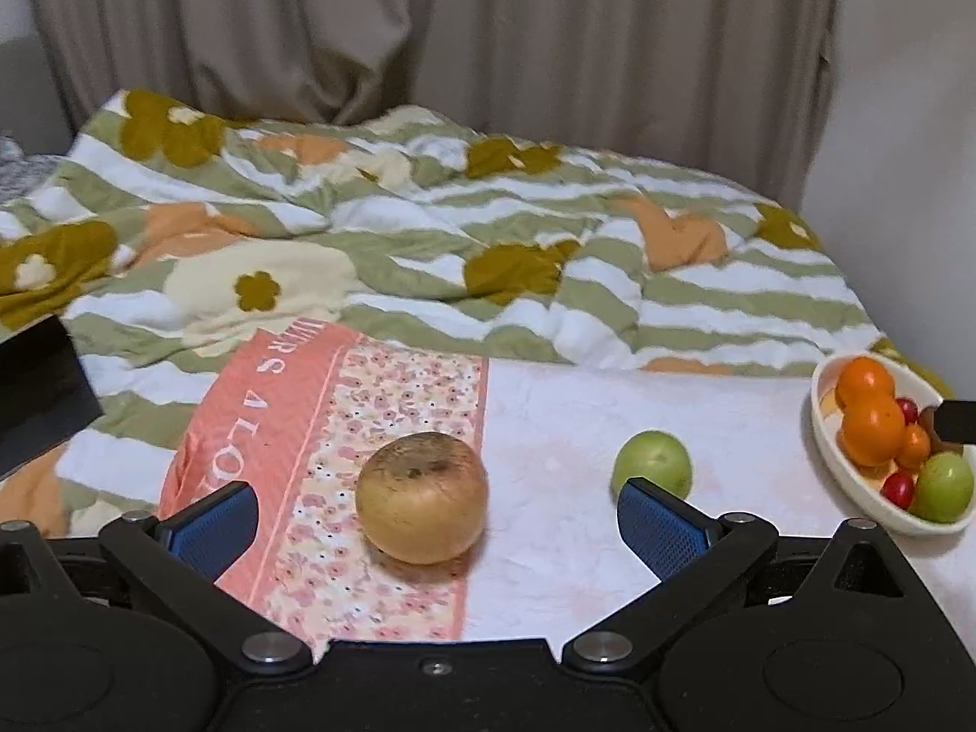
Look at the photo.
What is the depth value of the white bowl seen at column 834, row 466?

About 0.330 m.

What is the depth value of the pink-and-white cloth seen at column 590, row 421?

About 0.388 m.

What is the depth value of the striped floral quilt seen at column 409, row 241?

About 0.881 m.

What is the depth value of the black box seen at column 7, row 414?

About 0.593 m.

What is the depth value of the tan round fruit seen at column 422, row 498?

About 0.270 m.

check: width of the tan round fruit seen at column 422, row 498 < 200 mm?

yes

